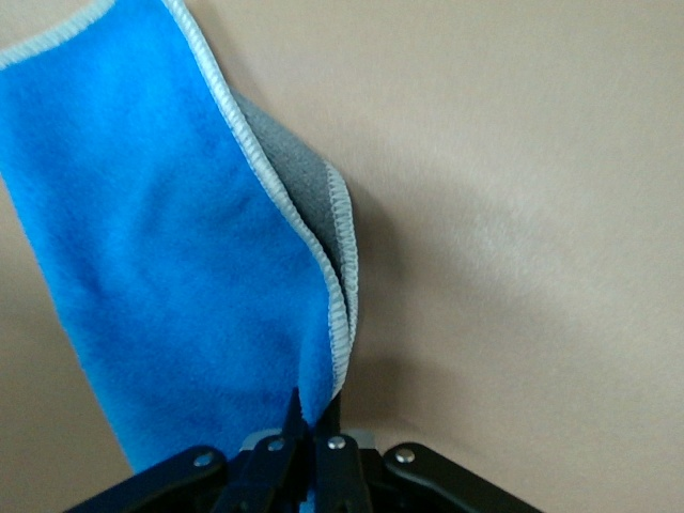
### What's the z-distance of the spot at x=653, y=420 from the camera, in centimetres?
15.2 centimetres

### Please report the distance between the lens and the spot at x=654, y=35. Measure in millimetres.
140 millimetres

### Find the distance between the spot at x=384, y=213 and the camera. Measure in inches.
6.2 inches

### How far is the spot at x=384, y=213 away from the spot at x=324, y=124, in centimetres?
4.0 centimetres

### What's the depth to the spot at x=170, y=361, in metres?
0.158 metres

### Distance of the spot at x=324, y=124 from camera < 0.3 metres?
Yes

